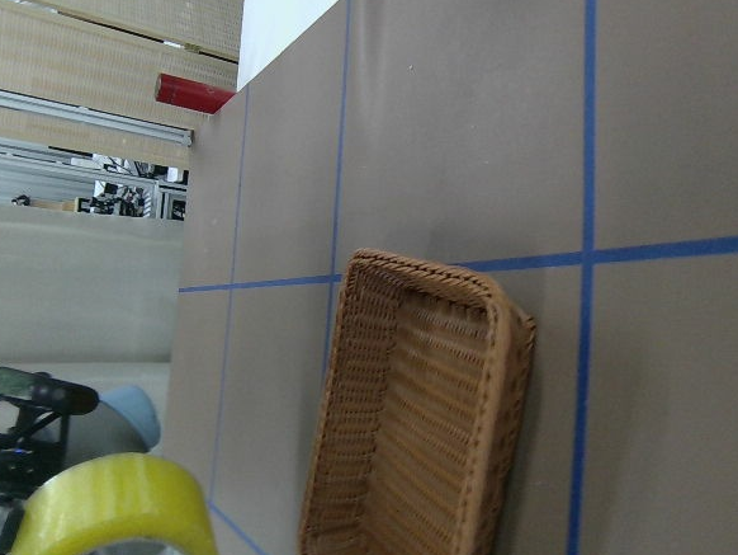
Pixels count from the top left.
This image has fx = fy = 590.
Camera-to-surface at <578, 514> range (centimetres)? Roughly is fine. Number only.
42
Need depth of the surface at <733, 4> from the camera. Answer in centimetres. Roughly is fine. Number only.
36
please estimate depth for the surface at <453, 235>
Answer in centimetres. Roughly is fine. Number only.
57
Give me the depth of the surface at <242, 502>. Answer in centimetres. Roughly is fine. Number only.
97
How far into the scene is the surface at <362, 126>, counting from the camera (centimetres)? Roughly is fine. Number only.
75
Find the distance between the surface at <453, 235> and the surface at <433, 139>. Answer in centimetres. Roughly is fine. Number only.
11
